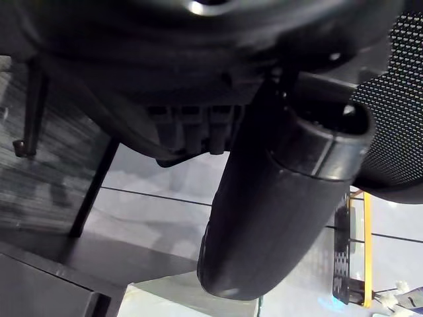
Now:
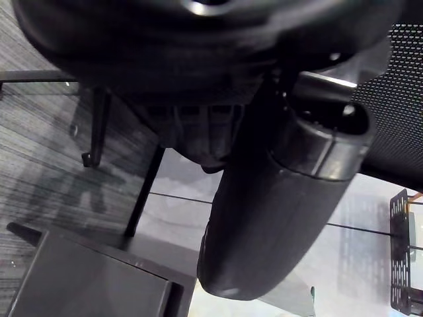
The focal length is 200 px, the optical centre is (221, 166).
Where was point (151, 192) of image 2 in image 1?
[103, 186]
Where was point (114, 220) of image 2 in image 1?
[57, 217]
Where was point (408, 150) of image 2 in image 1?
hidden
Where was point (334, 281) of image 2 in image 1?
hidden
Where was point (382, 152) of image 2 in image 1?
hidden
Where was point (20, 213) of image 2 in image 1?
out of view
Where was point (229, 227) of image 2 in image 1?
on the gripper
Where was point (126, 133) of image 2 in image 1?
[72, 119]
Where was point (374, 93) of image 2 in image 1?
hidden
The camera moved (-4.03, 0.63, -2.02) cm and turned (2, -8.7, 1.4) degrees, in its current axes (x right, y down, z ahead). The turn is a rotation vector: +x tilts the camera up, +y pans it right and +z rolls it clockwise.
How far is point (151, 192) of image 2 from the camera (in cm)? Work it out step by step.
Match in image 1: (103, 186)
Lens distortion: small
Corrected for the turn = (103, 186) rotated by (-2, 8.7, -1.4) degrees = (141, 194)
Parallax in x = 141 - 151 = -10 px
Pixels from centre = 141 - 221 = -80 px
Depth = (focal length * move right - pixels from centre * move ahead) / parallax = (200 * (-4.03) - (-80) * (-2.02)) / (-10) = (-806 - 161.6) / (-10) = -967.6 / (-10) = 96.8 cm
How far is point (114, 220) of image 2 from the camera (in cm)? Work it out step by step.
Match in image 1: (57, 217)
Lens distortion: small
Corrected for the turn = (57, 217) rotated by (-2, 8.7, -1.4) degrees = (102, 222)
Parallax in x = 102 - 114 = -12 px
Pixels from centre = 102 - 221 = -119 px
Depth = (focal length * move right - pixels from centre * move ahead) / parallax = (200 * (-4.03) - (-119) * (-2.02)) / (-12) = (-806 - 240.38) / (-12) = -1046.38 / (-12) = 87.2 cm
